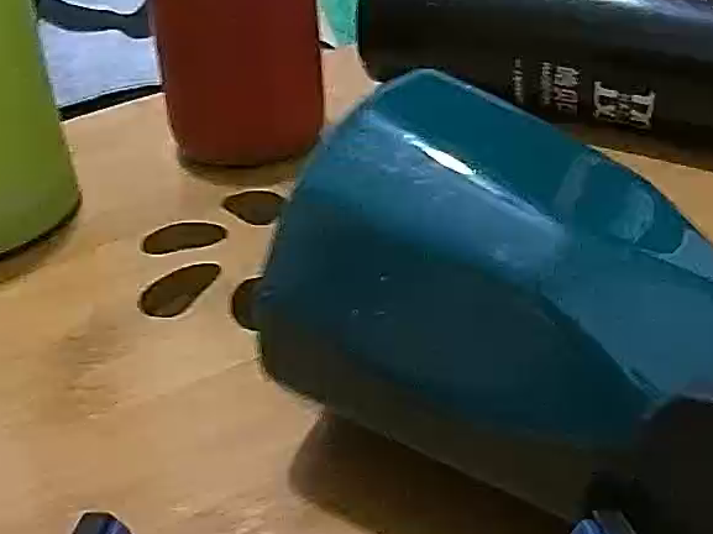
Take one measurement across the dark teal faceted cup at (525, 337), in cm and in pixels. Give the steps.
True span ≈ 6.1 cm
Edges: (458, 472), (614, 161)
Apparent span = √((614 − 458)² + (472 − 161)²) = 348 px
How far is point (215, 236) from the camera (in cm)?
24.0
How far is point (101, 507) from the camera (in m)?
0.16
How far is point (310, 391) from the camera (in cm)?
14.5
